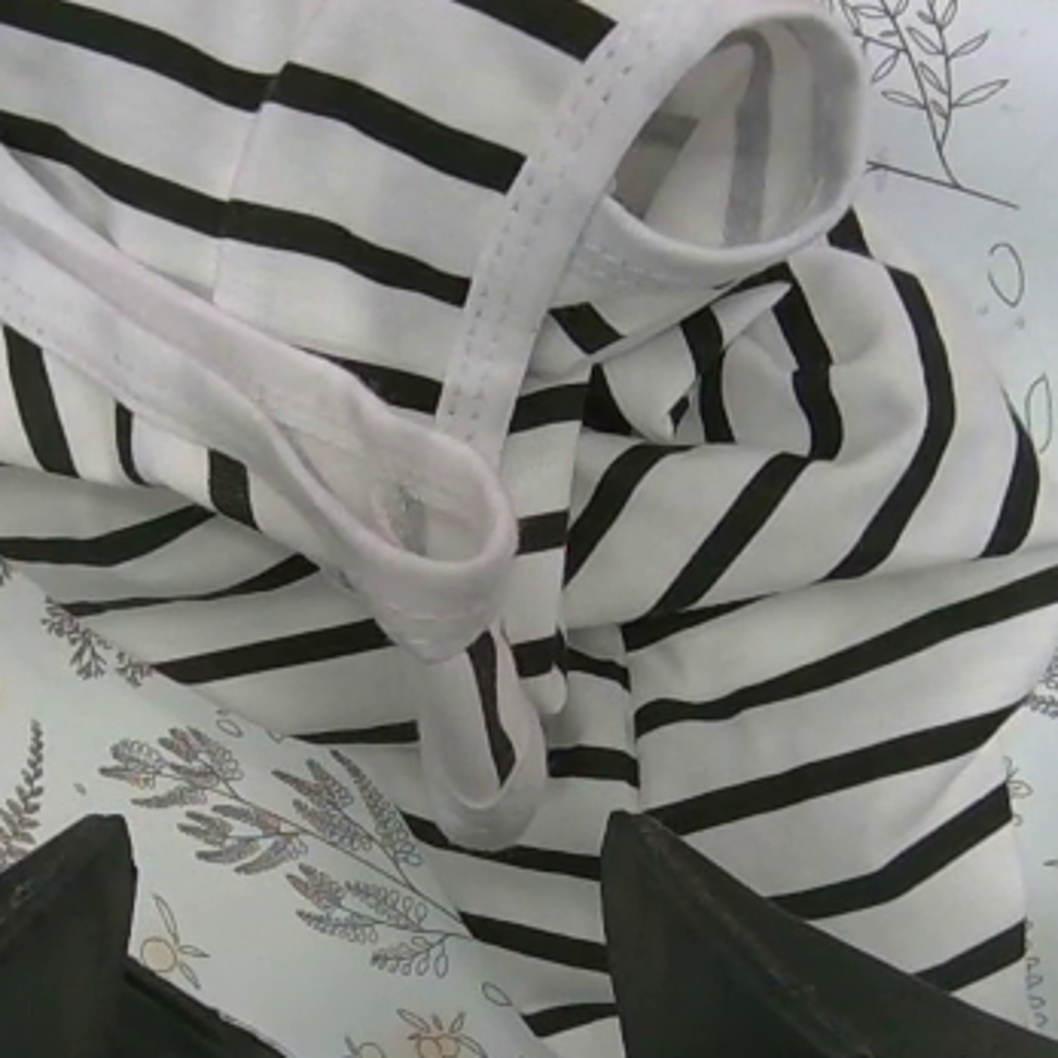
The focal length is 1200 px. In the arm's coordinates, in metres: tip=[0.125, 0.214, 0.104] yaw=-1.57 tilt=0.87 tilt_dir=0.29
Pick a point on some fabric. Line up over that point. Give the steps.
Fabric: at (425, 324)
Going straight down, the gripper lands at: (523, 767)
Error right in the picture ≈ 0.001 m
Error up in the picture ≈ 0.069 m
Picture right, in the arm's axes = (cos(yaw), sin(yaw)) = (cos(-1.57), sin(-1.57)) = (0.001, -1.000)
Picture up, in the arm's axes = (-sin(yaw), cos(yaw)) = (1.000, 0.001)
Move = error right · picture right + error up · picture up = 0.001 · (0.001, -1.000) + 0.069 · (1.000, 0.001) = (0.069, -0.001) m
New position = tip + move = (0.125, 0.214) + (0.069, -0.001) = (0.194, 0.213) m
Distance to move = √(0.069² + (-0.001)²) = 0.069 m
Lined up already (within 0.02 m)? 0.069 ≥ 0.02, so no
